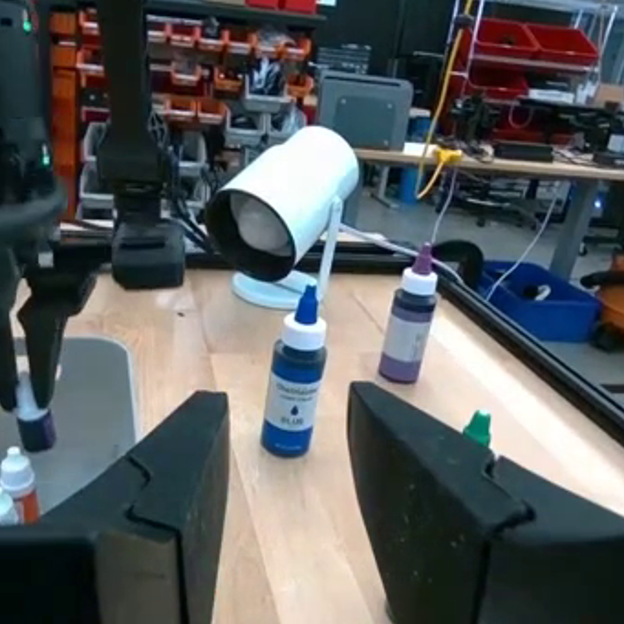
> Which way would a fan aimed from the purple bottle located at 414,306 at the blue bottle located at 299,348 push the air, right or left as seen by the camera?
left
> Tapping the purple bottle located at 414,306 on its right edge sends it which way, toward the centre or away from the centre of the image?
toward the centre
